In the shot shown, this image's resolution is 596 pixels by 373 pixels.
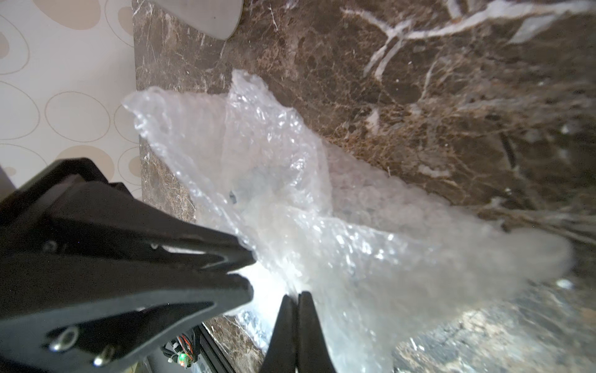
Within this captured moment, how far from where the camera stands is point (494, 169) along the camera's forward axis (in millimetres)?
103

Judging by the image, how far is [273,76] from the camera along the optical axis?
195mm

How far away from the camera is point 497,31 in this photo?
0.098m

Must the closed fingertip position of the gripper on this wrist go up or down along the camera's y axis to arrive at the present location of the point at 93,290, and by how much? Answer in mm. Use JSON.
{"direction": "up", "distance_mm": 19}

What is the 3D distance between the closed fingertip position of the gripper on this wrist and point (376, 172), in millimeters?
91

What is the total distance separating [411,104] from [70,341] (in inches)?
7.36

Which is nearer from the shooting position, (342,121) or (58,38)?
(342,121)

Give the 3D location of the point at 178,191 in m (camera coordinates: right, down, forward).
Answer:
(-0.214, 0.011, 0.377)

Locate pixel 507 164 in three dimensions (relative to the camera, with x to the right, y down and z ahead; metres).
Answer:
(0.101, -0.009, 0.100)

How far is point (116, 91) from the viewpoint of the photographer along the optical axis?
515 mm

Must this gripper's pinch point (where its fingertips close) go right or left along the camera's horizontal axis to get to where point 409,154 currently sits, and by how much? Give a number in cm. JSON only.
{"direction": "right", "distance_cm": 6.8}

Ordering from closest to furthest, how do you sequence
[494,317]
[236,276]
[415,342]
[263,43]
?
[236,276] < [494,317] < [415,342] < [263,43]

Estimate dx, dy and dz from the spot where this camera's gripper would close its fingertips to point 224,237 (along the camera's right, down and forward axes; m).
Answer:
(-0.034, -0.028, 0.002)

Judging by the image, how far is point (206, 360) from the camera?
365mm

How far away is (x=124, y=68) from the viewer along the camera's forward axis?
0.518m

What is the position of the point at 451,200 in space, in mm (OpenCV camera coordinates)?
(86, 8, 115)

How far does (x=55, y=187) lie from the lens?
98 mm

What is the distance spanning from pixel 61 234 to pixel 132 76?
0.614 m

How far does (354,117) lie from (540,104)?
0.087 metres

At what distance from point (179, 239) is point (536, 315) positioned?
0.552 feet

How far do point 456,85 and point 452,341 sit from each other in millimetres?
135

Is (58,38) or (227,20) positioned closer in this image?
(227,20)

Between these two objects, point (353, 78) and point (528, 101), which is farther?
point (353, 78)

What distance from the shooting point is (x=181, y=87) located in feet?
1.067

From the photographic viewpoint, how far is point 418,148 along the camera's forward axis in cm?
12.3

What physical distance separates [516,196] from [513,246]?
0.074 feet

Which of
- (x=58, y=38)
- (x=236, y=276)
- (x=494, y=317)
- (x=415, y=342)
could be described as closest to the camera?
(x=236, y=276)
